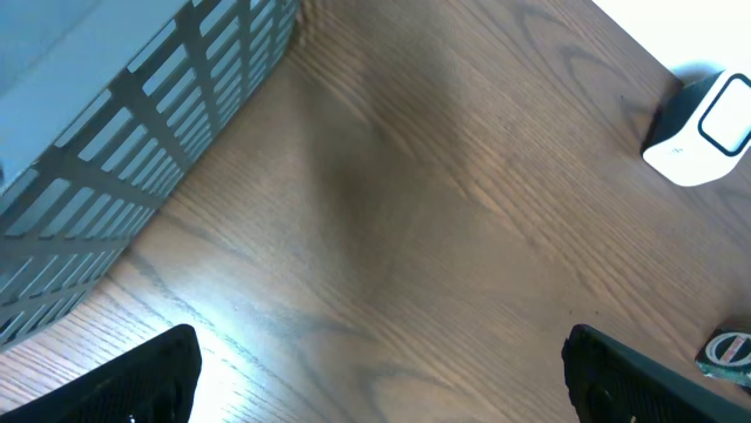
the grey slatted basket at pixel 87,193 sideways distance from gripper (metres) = left: 0.141
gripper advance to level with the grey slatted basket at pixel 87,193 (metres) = 0.098
